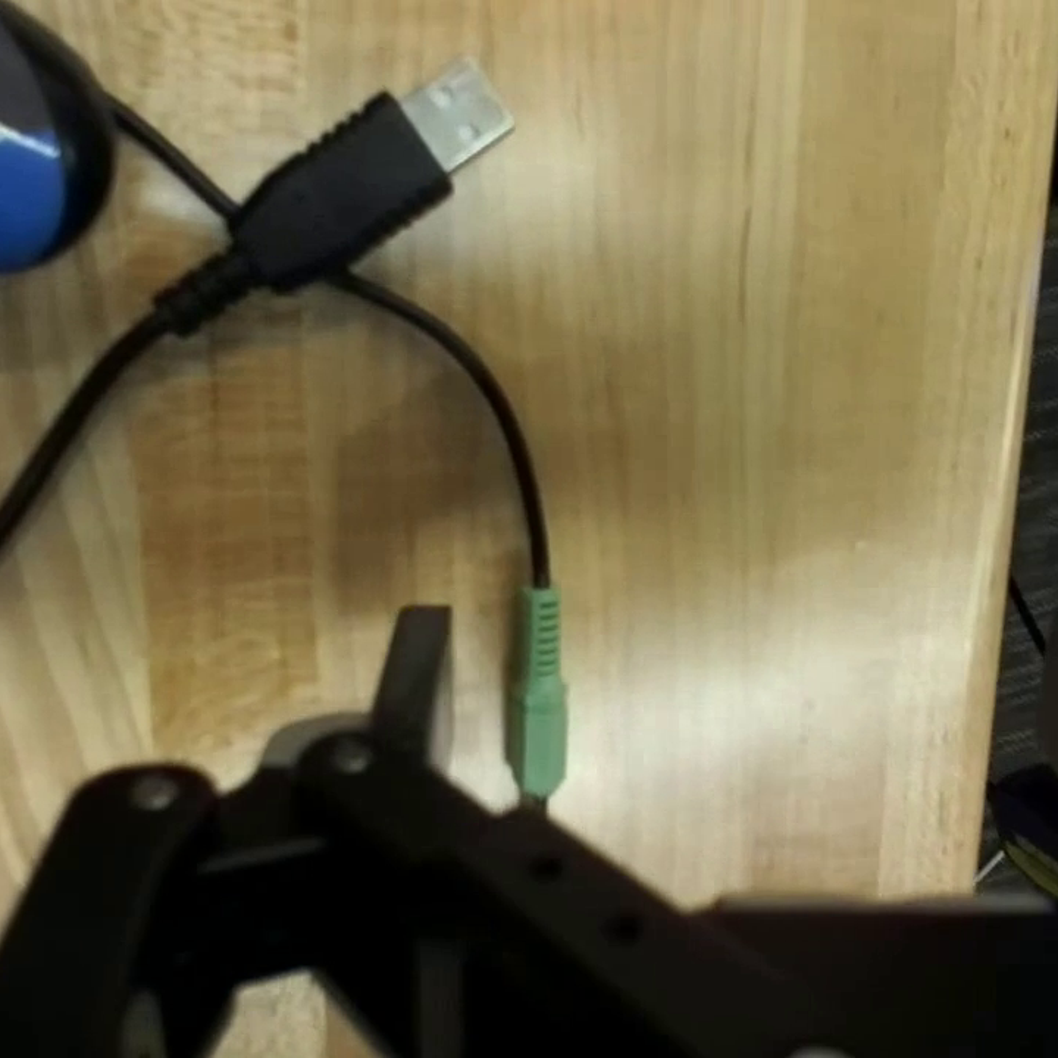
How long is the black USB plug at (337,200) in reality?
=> About 5.8 cm
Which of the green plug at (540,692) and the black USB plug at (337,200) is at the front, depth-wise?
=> The black USB plug
